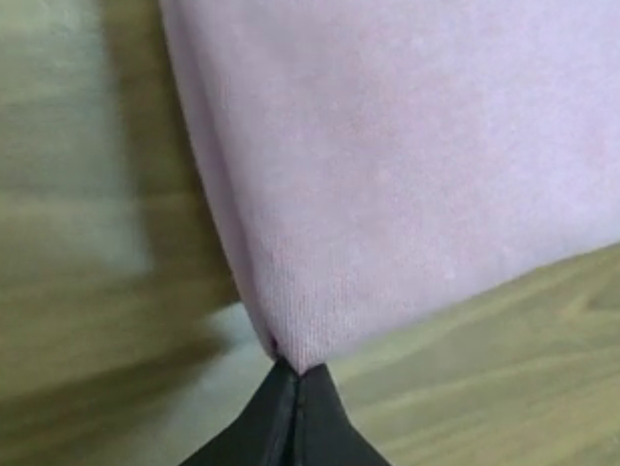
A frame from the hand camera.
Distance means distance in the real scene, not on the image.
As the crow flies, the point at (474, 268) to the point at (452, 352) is 2.7 cm.
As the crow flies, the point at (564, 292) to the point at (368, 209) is 7.9 cm.
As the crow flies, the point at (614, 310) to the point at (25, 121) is 17.0 cm.
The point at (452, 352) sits 19.5 cm from the camera.
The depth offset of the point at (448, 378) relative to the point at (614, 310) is -3.1 cm.
